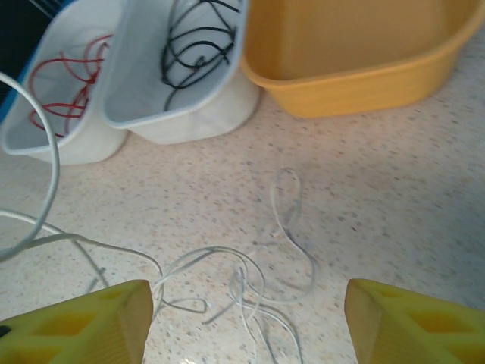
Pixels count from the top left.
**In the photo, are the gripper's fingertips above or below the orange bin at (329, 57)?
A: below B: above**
A

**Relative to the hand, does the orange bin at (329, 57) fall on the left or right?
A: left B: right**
B

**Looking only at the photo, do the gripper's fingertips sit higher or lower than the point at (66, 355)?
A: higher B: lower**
A

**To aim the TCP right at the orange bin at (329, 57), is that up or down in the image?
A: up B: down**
A

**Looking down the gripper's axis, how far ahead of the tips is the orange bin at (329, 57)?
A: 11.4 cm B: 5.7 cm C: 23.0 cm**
C

